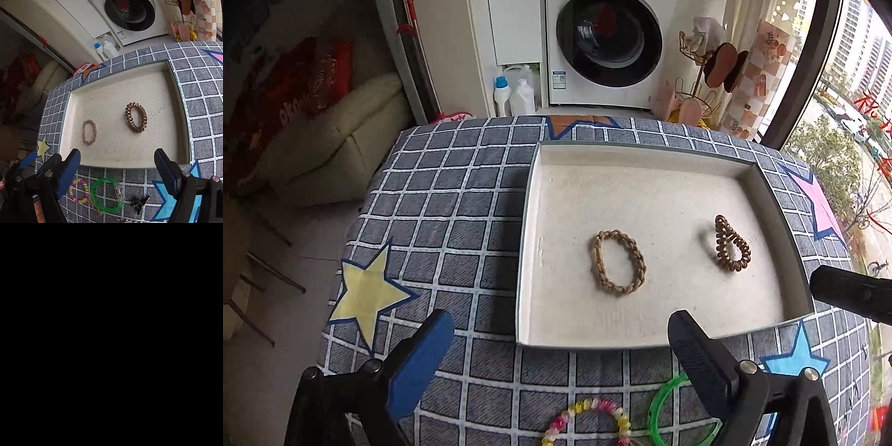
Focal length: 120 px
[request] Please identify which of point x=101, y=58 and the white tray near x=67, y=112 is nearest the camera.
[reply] The white tray near x=67, y=112.
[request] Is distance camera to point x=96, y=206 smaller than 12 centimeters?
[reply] No.
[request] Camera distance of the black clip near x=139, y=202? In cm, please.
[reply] 14.7 centimeters.
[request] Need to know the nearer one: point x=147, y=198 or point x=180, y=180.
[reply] Point x=180, y=180.
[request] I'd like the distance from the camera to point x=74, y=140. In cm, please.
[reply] 29.7 centimeters.
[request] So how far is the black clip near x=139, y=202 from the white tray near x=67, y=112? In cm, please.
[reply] 29.1 centimeters.
